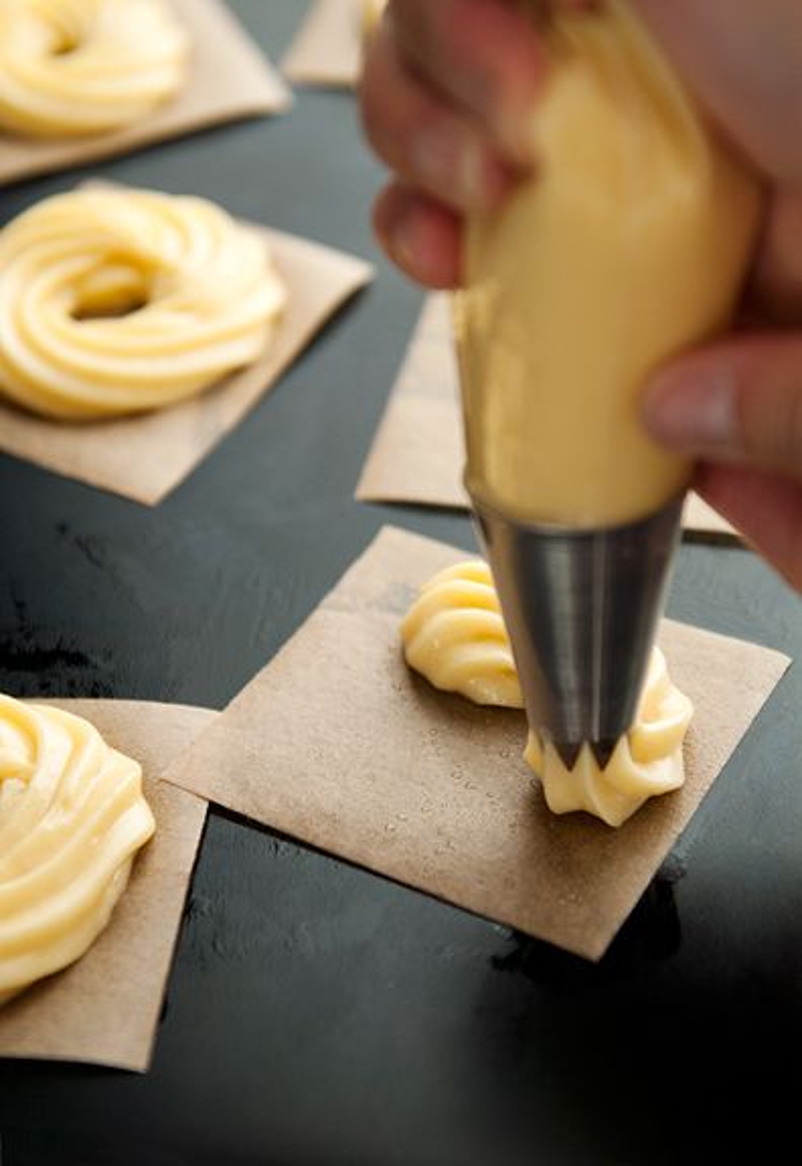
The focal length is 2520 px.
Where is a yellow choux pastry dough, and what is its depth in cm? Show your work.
Location: (493, 679)
Endpoints: (414, 604), (669, 790)
Span in pixels = sqrt((669 - 414)^2 + (790 - 604)^2) = 316 px
True span ≈ 6.4 cm
Distance = focal length * true span / span in pixels = 2520 * 6.4 / 316 = 51.0 cm
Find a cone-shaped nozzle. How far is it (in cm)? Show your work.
Location: (582, 620)
Endpoints: (574, 764), (580, 531)
Span in pixels = sqrt((580 - 574)^2 + (764 - 531)^2) = 233 px
True span ≈ 4.0 cm
Distance = focal length * true span / span in pixels = 2520 * 4.0 / 233 = 43.3 cm
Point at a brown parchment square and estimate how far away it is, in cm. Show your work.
Location: (452, 766)
Endpoints: (221, 717), (695, 808)
Span in pixels = sqrt((695 - 221)^2 + (808 - 717)^2) = 483 px
True span ≈ 9.6 cm
Distance = focal length * true span / span in pixels = 2520 * 9.6 / 483 = 50.1 cm
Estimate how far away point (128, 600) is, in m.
0.552
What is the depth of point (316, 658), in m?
0.527
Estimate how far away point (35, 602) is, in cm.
55.1
